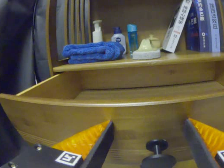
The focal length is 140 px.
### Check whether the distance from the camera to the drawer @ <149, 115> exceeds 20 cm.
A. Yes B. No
B.

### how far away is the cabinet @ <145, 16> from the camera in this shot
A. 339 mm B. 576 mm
B.

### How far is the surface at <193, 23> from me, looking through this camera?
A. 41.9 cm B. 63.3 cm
A.

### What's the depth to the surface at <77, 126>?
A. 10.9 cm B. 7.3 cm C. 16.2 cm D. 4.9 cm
C.

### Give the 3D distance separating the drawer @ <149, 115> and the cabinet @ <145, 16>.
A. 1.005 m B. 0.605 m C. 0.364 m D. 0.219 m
B.

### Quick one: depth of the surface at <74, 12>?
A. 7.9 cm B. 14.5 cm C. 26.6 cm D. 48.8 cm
D.

